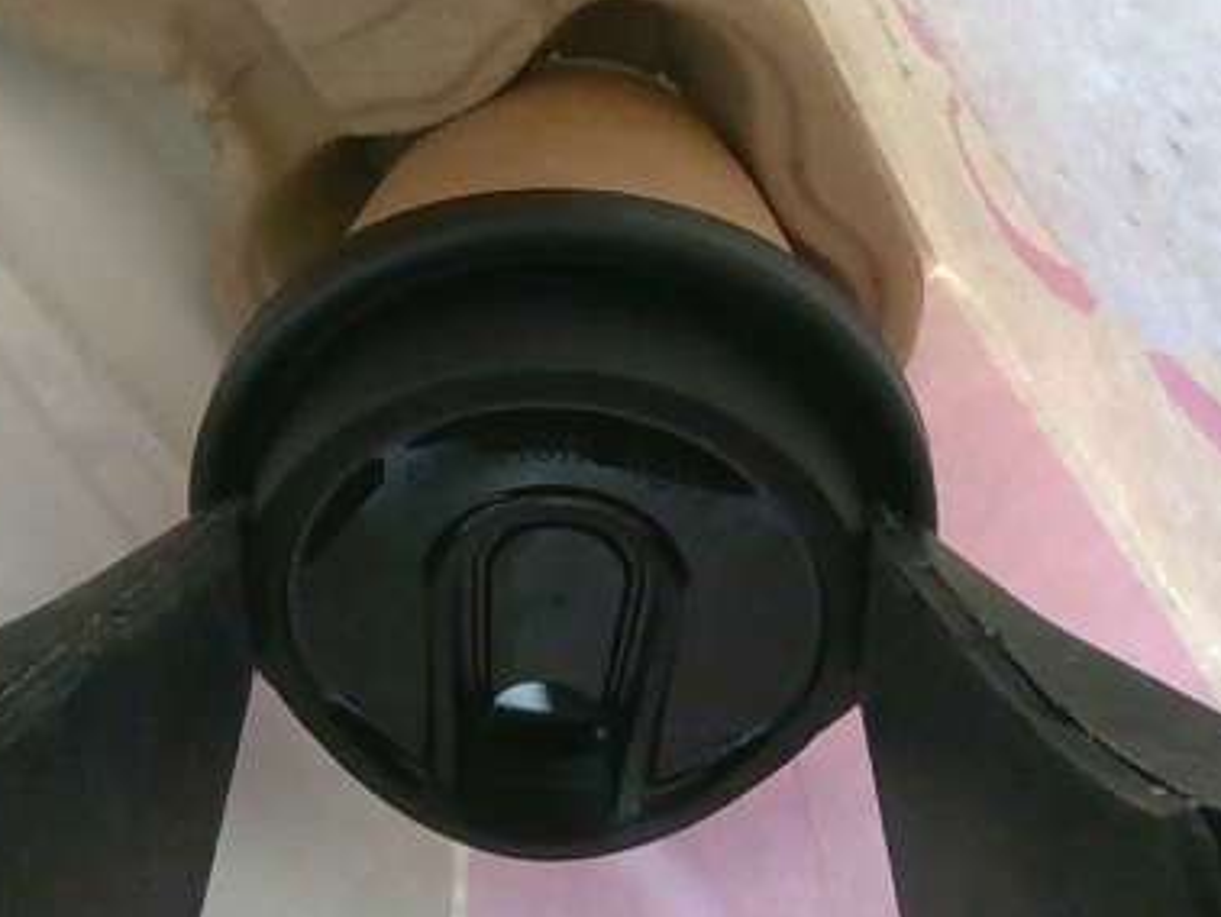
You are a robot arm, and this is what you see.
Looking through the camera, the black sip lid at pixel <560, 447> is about 135 mm away.
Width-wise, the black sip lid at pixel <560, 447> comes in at 80 mm.
